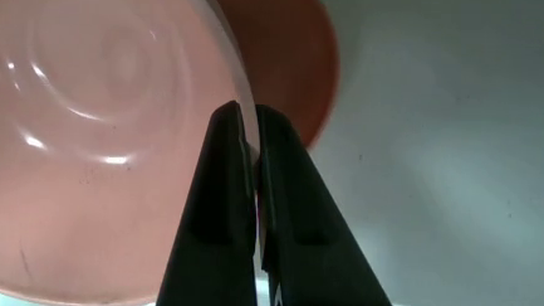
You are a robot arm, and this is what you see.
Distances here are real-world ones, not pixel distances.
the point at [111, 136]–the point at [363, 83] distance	14 cm
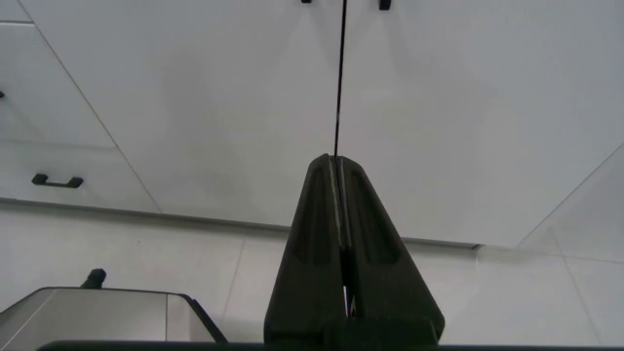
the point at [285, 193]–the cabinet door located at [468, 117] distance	37 cm
